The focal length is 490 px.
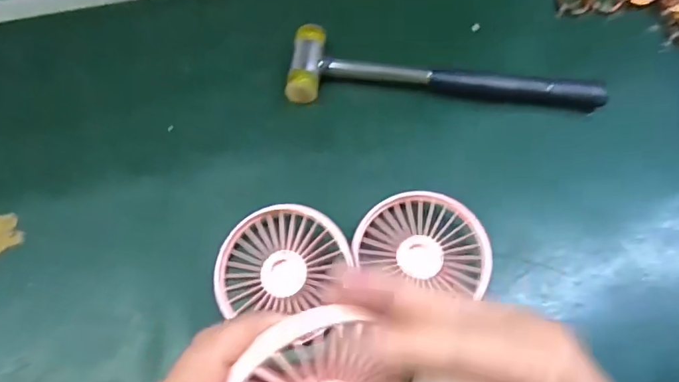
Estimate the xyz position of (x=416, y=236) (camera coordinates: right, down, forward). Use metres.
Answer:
(0.052, 0.031, 0.331)

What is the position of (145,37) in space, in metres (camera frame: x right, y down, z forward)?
(-0.161, -0.127, 0.401)

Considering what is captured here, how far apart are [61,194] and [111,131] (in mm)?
58

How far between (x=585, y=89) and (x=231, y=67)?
276 millimetres

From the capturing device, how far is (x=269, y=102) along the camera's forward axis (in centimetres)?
38.2

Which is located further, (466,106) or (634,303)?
(466,106)

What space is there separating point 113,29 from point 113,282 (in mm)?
214

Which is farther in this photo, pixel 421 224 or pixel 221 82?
pixel 221 82

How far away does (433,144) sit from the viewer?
14.28 inches

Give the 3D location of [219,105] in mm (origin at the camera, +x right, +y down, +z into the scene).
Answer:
(-94, -67, 378)

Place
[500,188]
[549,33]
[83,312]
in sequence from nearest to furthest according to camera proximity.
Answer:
[83,312]
[500,188]
[549,33]

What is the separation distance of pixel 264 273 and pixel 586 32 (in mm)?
333

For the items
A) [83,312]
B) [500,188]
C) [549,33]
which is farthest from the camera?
[549,33]

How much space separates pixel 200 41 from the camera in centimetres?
40.3

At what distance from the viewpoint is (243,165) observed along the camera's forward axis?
35.9cm

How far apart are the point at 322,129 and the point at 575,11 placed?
24.5 cm

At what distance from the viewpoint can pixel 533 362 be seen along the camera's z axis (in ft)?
0.594

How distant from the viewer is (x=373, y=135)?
0.369 metres

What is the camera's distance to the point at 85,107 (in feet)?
1.228

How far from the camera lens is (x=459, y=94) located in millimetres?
372

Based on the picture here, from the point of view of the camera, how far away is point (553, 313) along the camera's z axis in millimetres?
320

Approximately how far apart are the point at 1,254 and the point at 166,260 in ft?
0.386

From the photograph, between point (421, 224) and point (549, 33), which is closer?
point (421, 224)
